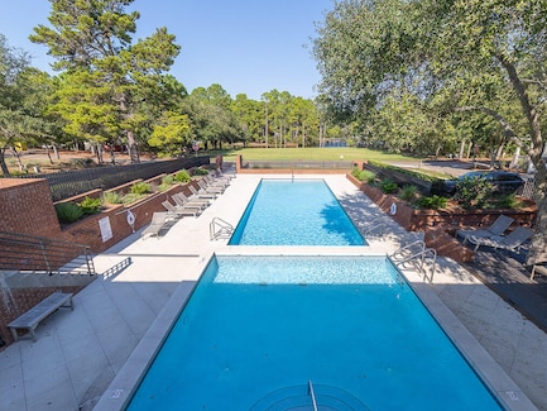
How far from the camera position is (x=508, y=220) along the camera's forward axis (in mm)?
9293

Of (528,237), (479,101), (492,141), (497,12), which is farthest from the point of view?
(492,141)

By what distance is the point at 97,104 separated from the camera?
2084 centimetres

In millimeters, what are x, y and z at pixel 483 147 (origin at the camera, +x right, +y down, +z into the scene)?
(30998, -8351, 39851)

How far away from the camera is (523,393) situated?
3857mm

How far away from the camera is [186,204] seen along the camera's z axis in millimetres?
14623

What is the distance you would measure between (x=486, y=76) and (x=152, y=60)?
876 inches

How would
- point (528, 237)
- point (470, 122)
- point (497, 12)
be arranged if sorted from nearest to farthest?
point (497, 12) < point (528, 237) < point (470, 122)

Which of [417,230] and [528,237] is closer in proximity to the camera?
[528,237]

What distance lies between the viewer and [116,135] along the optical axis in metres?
21.7

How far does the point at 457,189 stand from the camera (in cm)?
1245

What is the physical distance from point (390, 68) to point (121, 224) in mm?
10699

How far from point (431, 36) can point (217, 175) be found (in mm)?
20060

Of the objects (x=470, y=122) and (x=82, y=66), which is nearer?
(x=470, y=122)

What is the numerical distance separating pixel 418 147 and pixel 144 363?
992 cm

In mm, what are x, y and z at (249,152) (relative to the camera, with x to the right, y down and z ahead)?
(-4050, -9352, 51804)

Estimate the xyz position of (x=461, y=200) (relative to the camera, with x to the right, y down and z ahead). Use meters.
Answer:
(8.51, -0.17, 12.07)

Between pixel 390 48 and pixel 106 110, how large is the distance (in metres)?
19.2

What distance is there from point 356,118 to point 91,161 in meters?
29.3

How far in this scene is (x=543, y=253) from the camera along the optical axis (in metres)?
7.45

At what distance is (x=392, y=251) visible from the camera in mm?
9146

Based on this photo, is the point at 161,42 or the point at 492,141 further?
the point at 492,141

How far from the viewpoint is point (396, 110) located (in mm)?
7314
